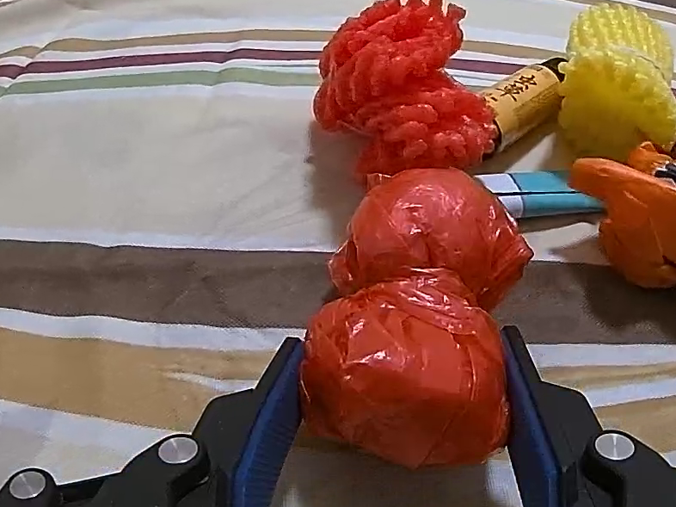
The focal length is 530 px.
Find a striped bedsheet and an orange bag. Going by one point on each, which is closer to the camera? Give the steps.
Striped bedsheet: at (46, 224), depth ≈ 16.2 cm
Orange bag: at (403, 375), depth ≈ 9.3 cm
Compare the depths: 9.3 < 16.2
Answer: orange bag
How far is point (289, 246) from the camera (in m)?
0.164
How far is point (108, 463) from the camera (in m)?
0.111
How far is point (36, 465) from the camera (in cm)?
10.6
